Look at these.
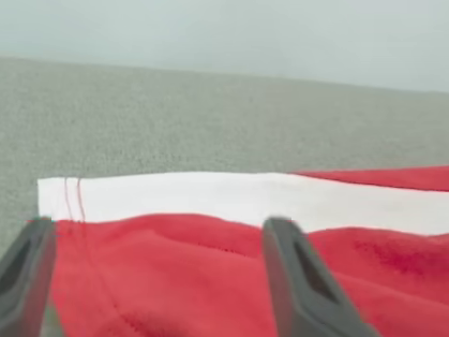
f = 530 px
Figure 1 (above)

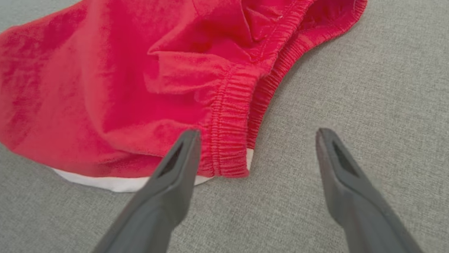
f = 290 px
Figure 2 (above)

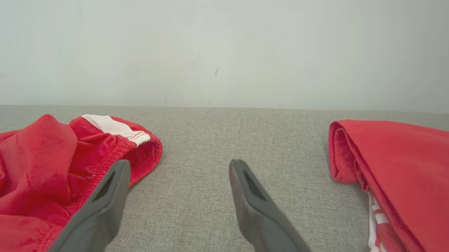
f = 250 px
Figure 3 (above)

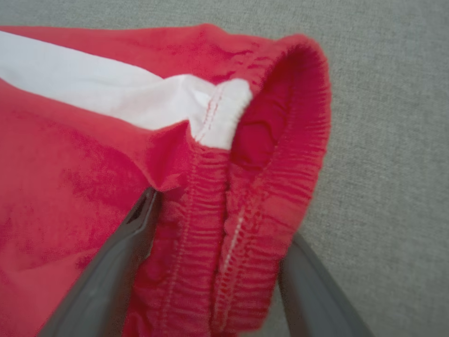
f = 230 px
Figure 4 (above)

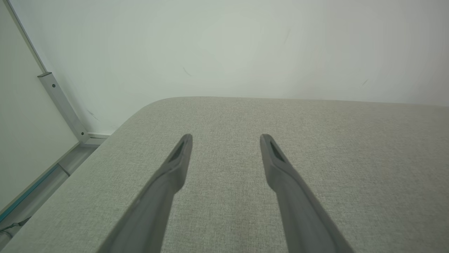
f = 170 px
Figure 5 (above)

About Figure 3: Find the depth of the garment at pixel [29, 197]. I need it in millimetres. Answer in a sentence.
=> Along the camera's viewing axis, the garment at pixel [29, 197] is 157 mm out.
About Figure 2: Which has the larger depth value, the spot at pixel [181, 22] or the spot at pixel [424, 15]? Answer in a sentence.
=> Of the spot at pixel [181, 22] and the spot at pixel [424, 15], the camera is farther from the spot at pixel [424, 15].
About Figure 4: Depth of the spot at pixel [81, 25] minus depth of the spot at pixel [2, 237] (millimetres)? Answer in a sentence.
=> The additional distance from the camera to the spot at pixel [81, 25], beyond the spot at pixel [2, 237], is 43 mm.
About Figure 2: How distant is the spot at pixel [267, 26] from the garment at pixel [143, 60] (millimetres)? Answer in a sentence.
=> The direct distance between the garment at pixel [143, 60] and the spot at pixel [267, 26] works out to 82 mm.
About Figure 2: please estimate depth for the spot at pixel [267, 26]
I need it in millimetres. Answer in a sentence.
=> The distance between the lens and the spot at pixel [267, 26] is 189 mm.
